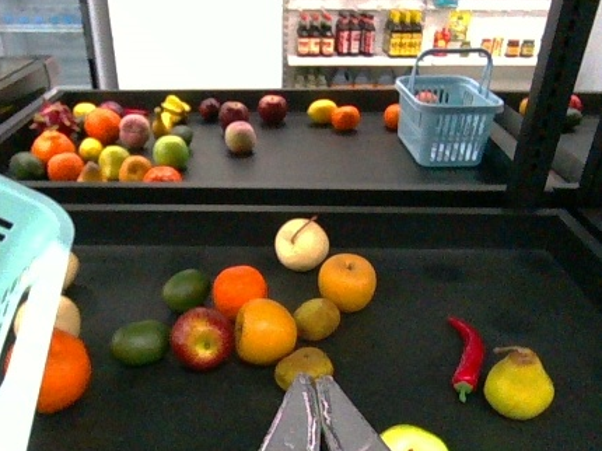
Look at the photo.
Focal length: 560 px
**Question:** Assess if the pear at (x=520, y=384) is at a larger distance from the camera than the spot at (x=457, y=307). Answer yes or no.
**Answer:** No.

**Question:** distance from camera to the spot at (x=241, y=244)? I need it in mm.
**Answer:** Roughly 974 mm.

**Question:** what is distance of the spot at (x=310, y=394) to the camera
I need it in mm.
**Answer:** Roughly 89 mm.

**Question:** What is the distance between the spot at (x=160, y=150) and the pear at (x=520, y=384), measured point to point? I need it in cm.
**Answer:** Somewhere around 93.0 cm.

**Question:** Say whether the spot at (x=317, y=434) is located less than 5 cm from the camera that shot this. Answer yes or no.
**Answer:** No.

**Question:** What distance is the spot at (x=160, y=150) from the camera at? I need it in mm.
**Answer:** 1274 mm or so.

